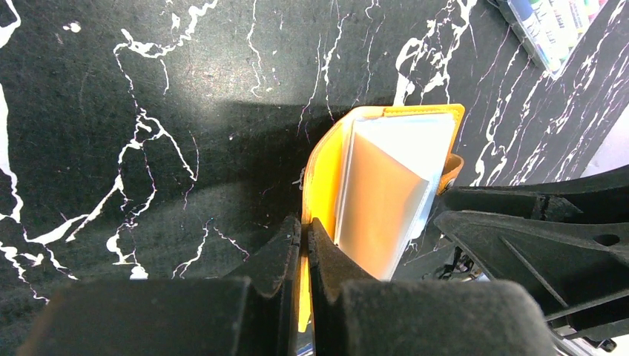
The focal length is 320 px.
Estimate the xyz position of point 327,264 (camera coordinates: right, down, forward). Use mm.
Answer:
(5, 22, 86)

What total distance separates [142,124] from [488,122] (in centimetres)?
27.6

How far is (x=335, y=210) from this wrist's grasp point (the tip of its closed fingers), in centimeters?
4.7

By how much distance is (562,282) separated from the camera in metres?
0.18

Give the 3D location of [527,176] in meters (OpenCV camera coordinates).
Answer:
(0.282, -0.007, 0.410)

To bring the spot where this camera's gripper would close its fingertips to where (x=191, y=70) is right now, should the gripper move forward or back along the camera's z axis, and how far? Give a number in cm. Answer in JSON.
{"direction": "back", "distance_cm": 2.0}

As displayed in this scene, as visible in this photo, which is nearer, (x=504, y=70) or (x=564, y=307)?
(x=564, y=307)

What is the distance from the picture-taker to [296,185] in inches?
7.62

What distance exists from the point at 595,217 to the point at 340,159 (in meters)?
0.15

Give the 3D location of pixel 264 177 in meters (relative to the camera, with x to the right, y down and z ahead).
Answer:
(-0.024, -0.002, 0.177)

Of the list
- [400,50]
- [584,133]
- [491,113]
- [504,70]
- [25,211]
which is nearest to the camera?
[25,211]

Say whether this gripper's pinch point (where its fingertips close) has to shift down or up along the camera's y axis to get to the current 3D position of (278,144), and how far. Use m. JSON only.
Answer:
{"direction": "up", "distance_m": 0.037}

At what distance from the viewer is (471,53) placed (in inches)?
8.70

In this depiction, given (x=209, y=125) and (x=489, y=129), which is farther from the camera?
(x=489, y=129)

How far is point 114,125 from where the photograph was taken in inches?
4.87

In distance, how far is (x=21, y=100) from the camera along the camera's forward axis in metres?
0.10

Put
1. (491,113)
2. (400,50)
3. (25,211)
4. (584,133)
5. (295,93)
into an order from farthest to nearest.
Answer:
(584,133) > (491,113) > (400,50) > (295,93) > (25,211)

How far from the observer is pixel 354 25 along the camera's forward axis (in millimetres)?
159

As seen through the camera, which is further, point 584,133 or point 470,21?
point 584,133

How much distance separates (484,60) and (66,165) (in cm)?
26.3

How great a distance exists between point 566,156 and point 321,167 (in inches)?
18.95

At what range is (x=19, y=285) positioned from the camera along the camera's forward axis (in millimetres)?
134

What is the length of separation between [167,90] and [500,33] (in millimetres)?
229

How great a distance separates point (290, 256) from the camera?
9.3 centimetres

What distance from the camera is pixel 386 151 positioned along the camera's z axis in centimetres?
17.9

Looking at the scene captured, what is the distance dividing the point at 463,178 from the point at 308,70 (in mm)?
223

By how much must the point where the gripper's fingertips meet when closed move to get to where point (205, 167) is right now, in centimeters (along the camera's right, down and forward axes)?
(-4.7, -2.4, 0.5)
